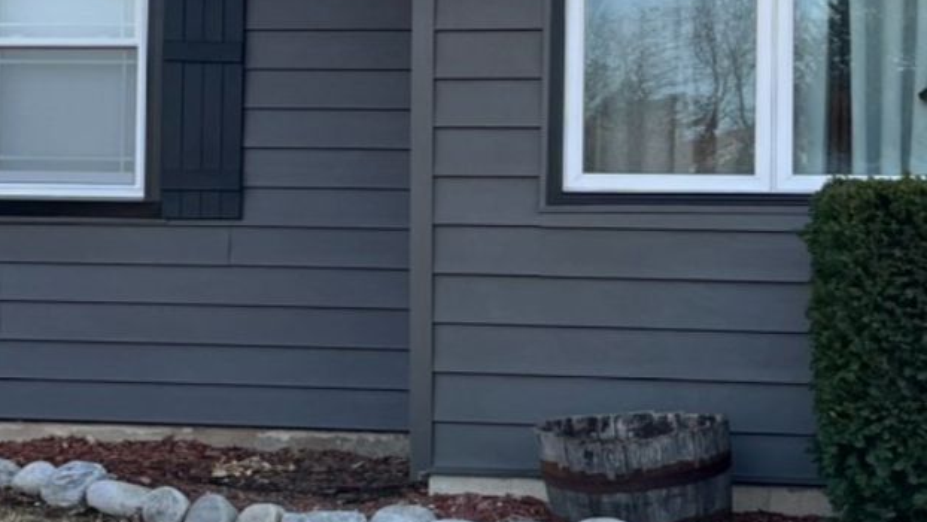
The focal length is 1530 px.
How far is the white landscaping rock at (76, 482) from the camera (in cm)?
565.2
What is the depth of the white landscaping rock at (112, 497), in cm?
550.4
